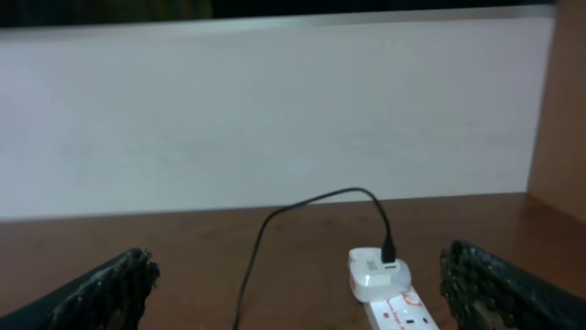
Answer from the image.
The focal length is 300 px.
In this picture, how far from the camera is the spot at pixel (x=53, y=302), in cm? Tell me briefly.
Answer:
The spot at pixel (x=53, y=302) has a depth from the camera of 6.5 centimetres.
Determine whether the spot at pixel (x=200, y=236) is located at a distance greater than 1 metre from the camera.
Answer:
nope
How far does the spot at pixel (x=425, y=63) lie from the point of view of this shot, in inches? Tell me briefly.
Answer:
The z-distance from the camera to the spot at pixel (x=425, y=63) is 22.8 inches.
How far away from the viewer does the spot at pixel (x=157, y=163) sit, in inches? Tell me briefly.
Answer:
The range from the camera to the spot at pixel (x=157, y=163) is 24.2 inches.
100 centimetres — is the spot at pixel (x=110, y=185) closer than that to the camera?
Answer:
yep
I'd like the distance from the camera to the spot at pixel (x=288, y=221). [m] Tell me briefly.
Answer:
The range from the camera to the spot at pixel (x=288, y=221) is 0.580 metres.
